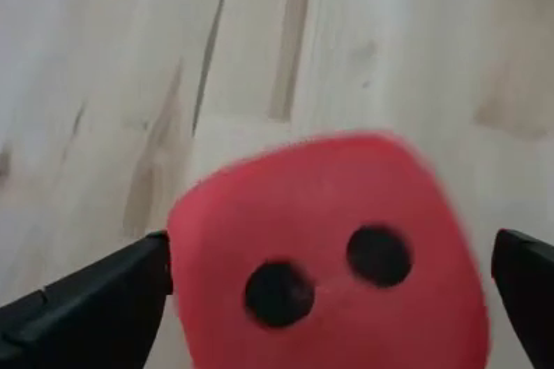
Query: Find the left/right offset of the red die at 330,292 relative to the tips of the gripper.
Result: left 2 mm
